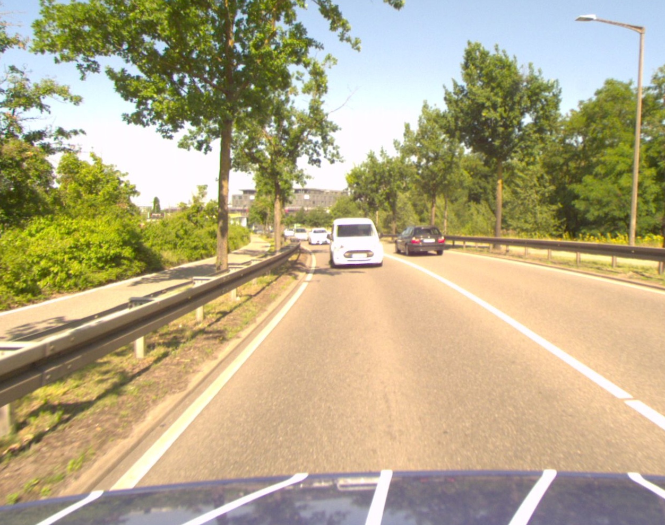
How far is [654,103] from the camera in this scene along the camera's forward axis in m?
28.2

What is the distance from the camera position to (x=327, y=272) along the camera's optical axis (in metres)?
16.8

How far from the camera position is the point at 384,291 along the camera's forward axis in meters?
11.6

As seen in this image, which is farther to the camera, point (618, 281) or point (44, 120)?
point (44, 120)

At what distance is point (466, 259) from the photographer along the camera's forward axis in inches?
805

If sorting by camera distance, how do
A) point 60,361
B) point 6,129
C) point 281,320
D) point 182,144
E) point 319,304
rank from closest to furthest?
point 60,361 → point 281,320 → point 319,304 → point 6,129 → point 182,144

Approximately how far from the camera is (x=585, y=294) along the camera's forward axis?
9847mm

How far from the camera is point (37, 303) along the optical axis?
9.88 m

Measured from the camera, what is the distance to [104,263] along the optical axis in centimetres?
1237

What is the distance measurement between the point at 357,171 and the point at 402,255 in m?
34.9

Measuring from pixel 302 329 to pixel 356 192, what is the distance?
50.6 m

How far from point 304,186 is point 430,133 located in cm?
1527

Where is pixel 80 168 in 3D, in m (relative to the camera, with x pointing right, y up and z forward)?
(-8.43, 3.26, 17.53)

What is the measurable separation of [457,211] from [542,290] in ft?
167

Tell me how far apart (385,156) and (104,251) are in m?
36.5

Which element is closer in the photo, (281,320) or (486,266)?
(281,320)

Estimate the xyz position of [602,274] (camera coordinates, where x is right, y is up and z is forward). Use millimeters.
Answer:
(7192, -348, 12025)

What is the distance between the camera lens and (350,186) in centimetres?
5860

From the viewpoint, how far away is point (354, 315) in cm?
887

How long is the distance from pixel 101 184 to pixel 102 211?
2778 mm

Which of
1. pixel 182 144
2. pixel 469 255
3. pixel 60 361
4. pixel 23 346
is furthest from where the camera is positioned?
pixel 469 255

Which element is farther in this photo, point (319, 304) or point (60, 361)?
point (319, 304)

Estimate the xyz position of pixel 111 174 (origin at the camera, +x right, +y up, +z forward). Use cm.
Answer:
(-768, 319, 1813)
